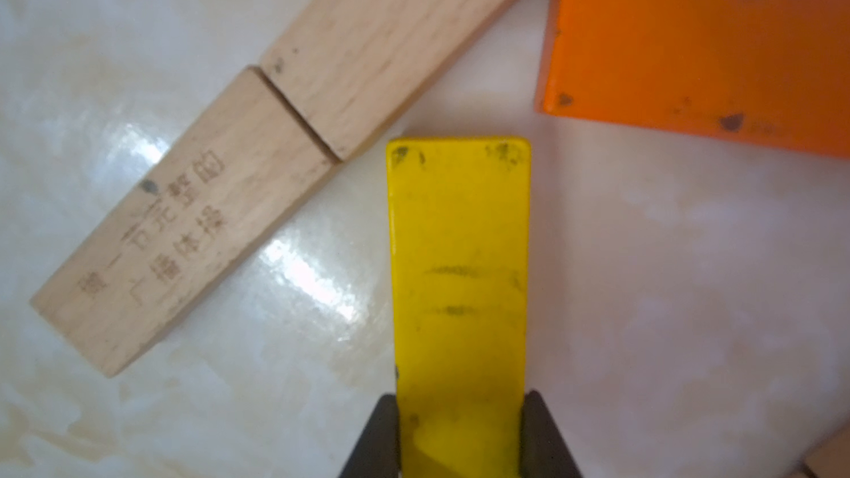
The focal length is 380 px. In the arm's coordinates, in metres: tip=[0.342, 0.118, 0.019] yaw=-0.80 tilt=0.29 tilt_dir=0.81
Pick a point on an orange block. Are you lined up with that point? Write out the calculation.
Orange block: pixel (765, 55)
Where the gripper would land: (452, 416)
Gap right in the image ≈ 0.058 m
Gap up in the image ≈ 0.078 m
Image right, in the arm's axes = (cos(yaw), sin(yaw)) = (cos(-0.80), sin(-0.80)) = (0.697, -0.717)
Image up, in the arm's axes = (-sin(yaw), cos(yaw)) = (0.717, 0.697)
Move = gap right × image right + gap up × image up = 0.058 × (0.697, -0.717) + 0.078 × (0.717, 0.697) = (0.096, 0.013) m
Goal = tip + move = (0.342, 0.118) + (0.096, 0.013) = (0.438, 0.131) m
Length of the move = √(0.096² + 0.013²) = 0.097 m
Lined up (within 0.02 m)? 0.097 ≥ 0.02, so no
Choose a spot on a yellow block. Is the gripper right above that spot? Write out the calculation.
Yellow block: pixel (459, 268)
Where the gripper would land: (452, 416)
Gap right in the image ≈ 0.001 m
Gap up in the image ≈ 0.038 m
Image right, in the arm's axes = (cos(yaw), sin(yaw)) = (cos(-0.80), sin(-0.80)) = (0.697, -0.717)
Image up, in the arm's axes = (-sin(yaw), cos(yaw)) = (0.717, 0.697)
Move = gap right × image right + gap up × image up = 0.001 × (0.697, -0.717) + 0.038 × (0.717, 0.697) = (0.028, 0.026) m
Goal = tip + move = (0.342, 0.118) + (0.028, 0.026) = (0.370, 0.144) m
Length of the move = √(0.028² + 0.026²) = 0.038 m
Lined up (within 0.02 m)? 0.038 ≥ 0.02, so no
